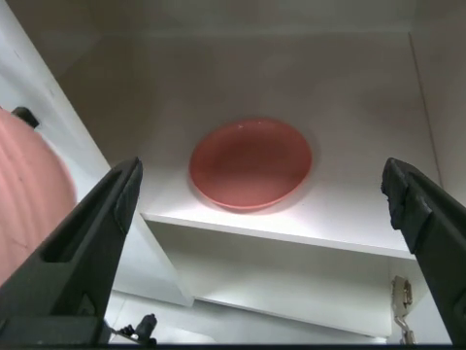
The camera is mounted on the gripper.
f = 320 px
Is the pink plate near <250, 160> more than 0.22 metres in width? No
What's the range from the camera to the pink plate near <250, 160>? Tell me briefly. 0.423 metres or so.
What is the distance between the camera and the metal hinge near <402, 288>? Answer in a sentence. It's roughly 0.463 metres from the lens.
